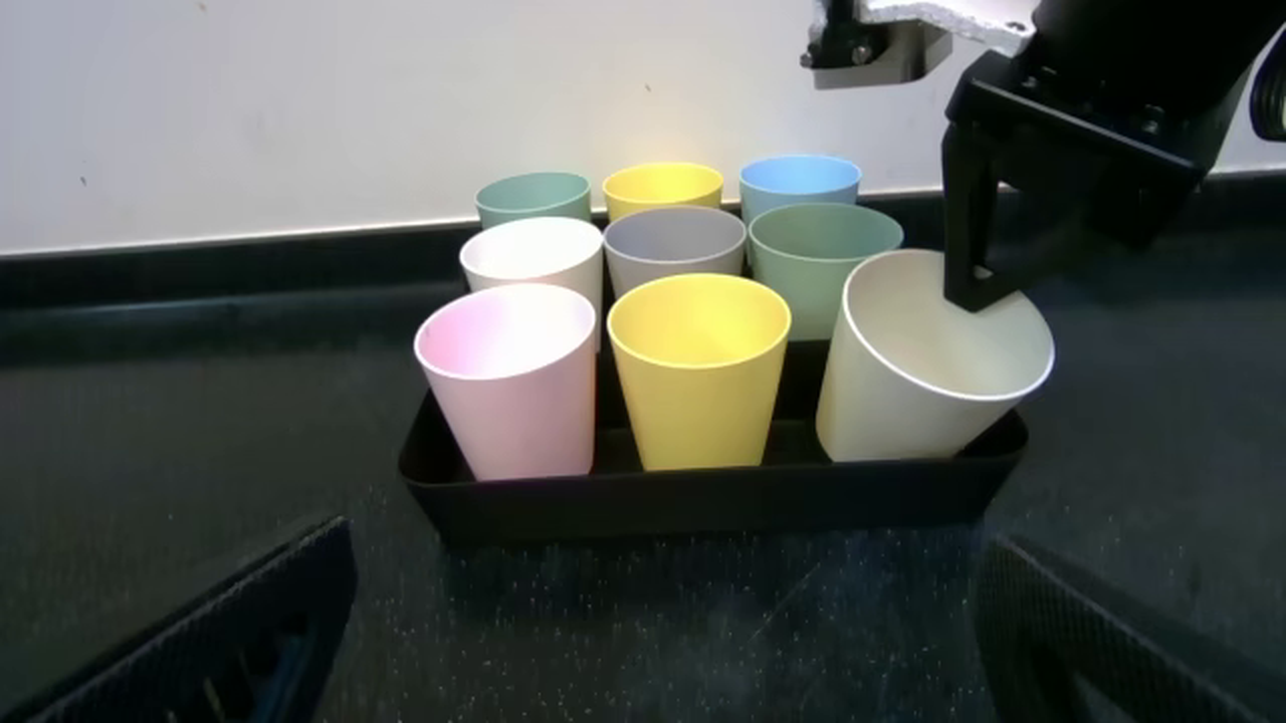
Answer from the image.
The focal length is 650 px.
Compared to the pink cup at pixel <507, 340>, is the black tray at pixel <806, 493> more to the left or to the right in this photo?
right
Given a maximum jaw aperture of 0.04 metres, is the pink cup at pixel <507, 340> too wide to be grasped between the jaws?
yes
Is a gripper opening of 0.1 metres too small to fit around the yellow cup at pixel <698, 324>?
no
To reach the black tray at pixel <806, 493>, does the white cup at pixel <533, 250> need to go left or right, judging by the image?
right
The pink cup at pixel <507, 340> needs to end up where the yellow cup at pixel <698, 324> is; how far left/right, up/down and forward/back should it go by the camera's axes?
0.088 metres to the right; 0.007 metres up; 0.008 metres back
Judging by the image, which way, down or up, should the yellow cup at pixel <698, 324> go to reach the black tray at pixel <806, 493>?
down
